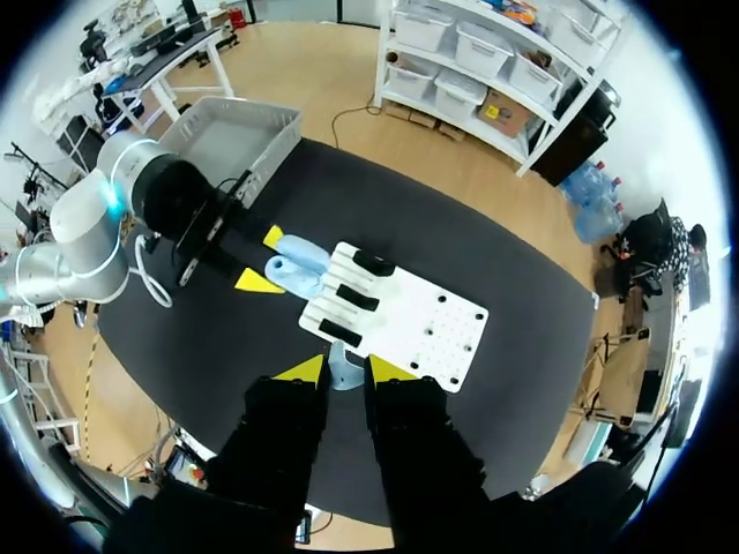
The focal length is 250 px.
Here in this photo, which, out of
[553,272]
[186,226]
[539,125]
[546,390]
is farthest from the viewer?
[539,125]

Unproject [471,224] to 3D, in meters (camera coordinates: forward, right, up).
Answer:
(0.441, 0.232, 0.089)

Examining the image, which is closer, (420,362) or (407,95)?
(420,362)

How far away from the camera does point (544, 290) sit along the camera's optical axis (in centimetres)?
41.1

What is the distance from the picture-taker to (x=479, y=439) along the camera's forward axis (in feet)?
1.099

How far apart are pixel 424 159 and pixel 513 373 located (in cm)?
134.3

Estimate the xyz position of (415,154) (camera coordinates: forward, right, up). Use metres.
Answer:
(1.382, 0.379, 0.725)

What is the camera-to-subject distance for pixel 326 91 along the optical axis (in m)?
1.549

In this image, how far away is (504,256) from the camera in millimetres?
426

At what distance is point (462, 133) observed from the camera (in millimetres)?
1387

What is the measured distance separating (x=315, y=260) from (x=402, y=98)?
1659mm

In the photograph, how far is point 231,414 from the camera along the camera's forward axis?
33.8 centimetres

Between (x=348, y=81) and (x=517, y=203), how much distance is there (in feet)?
5.329

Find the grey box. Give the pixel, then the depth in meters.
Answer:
[237,132], 0.490 meters

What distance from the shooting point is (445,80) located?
1083mm

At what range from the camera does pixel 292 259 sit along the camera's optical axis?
0.189 m

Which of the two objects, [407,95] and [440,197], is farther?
[407,95]

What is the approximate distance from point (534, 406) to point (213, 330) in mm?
656
